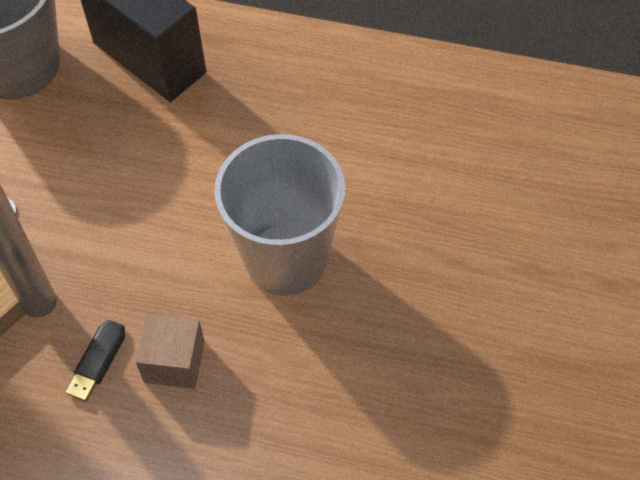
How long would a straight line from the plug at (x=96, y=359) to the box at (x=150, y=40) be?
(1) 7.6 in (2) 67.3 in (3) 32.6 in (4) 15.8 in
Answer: (1)
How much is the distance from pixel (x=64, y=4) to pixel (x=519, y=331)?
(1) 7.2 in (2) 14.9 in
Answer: (2)
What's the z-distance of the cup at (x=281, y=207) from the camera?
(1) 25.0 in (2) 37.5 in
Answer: (1)
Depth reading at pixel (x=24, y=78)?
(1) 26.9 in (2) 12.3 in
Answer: (1)
